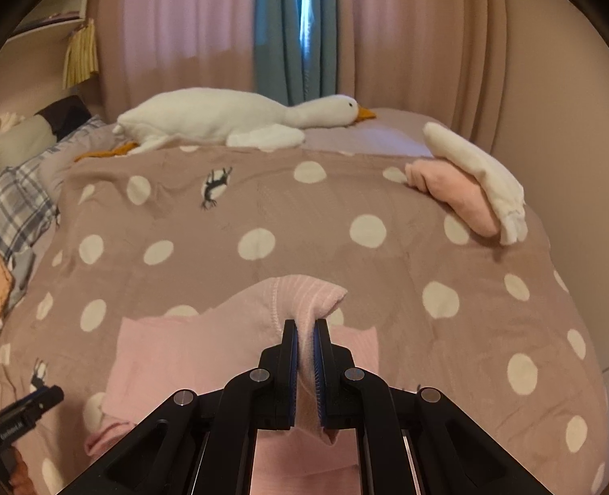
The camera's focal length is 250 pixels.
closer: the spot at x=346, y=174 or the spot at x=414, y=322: the spot at x=414, y=322
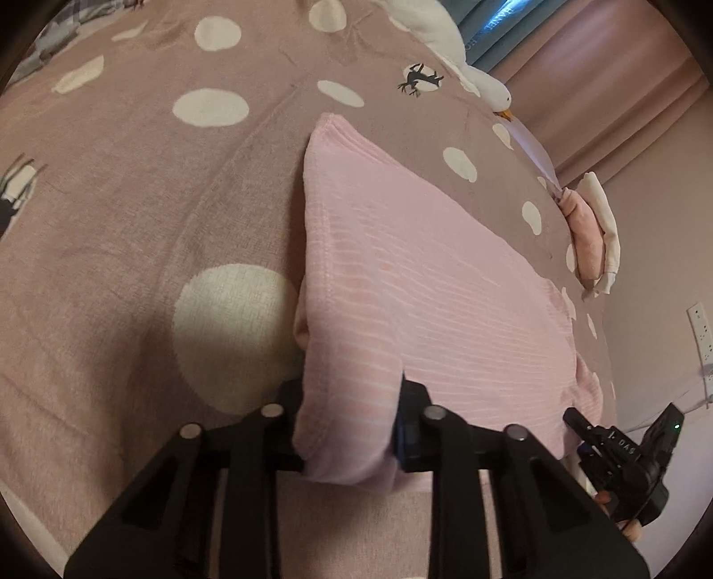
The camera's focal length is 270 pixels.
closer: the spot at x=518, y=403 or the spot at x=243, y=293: the spot at x=243, y=293
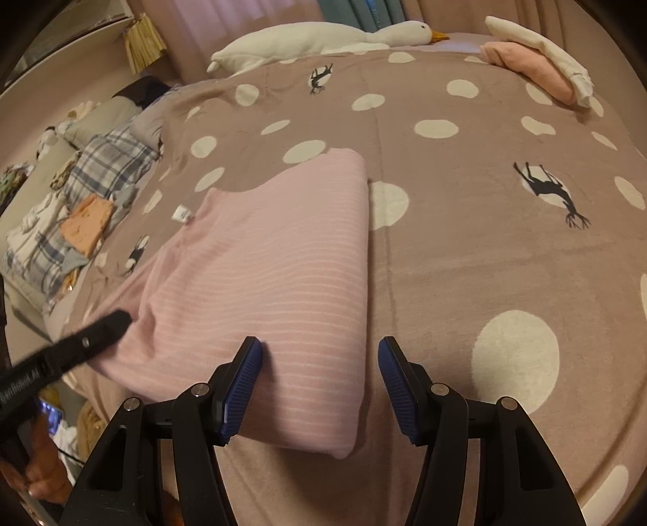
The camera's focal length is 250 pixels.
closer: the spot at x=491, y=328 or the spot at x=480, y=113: the spot at x=491, y=328
